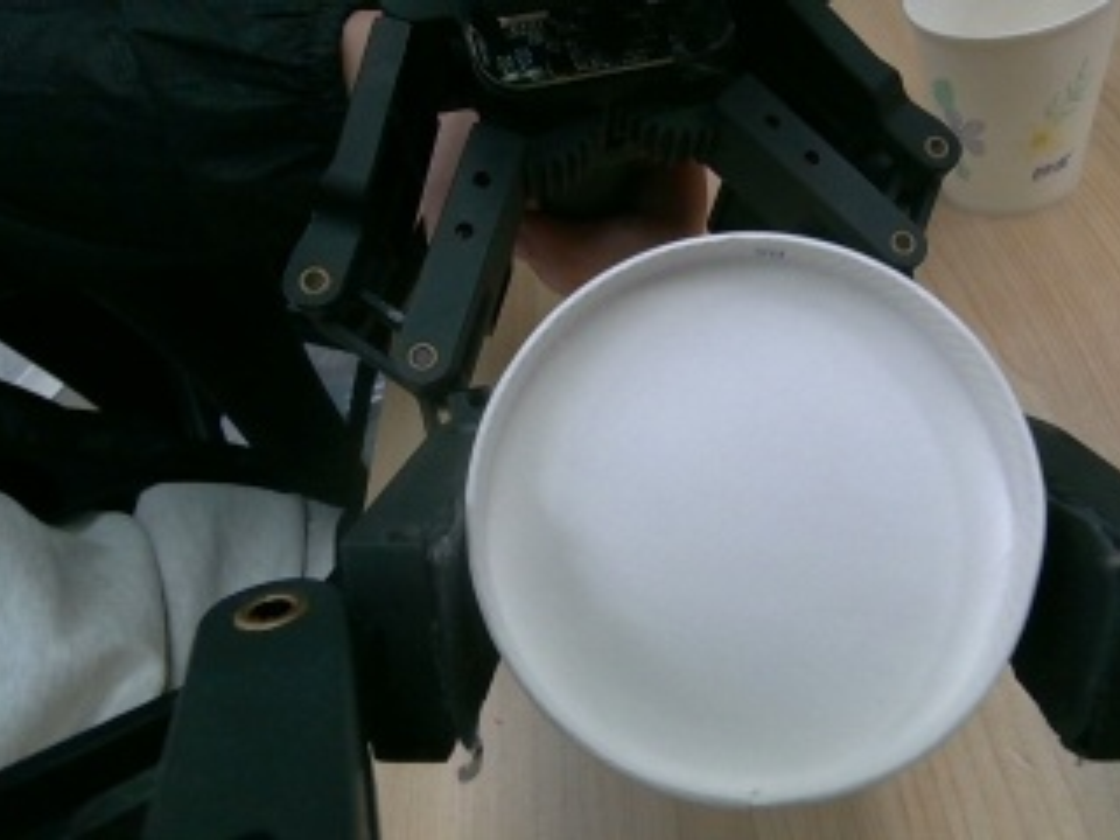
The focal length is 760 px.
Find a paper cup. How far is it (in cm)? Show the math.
Location: (757, 484)
Endpoints: (470, 519), (1041, 519)
Size in pixels = 1041 − 470 = 571 px
Physical size ≈ 5.7 cm
Depth = focal length × physical size ÷ size in pixels = 760 × 5.7 ÷ 571 = 7.6 cm
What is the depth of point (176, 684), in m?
0.273
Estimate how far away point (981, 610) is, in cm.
7.5
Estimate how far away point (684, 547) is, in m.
0.078
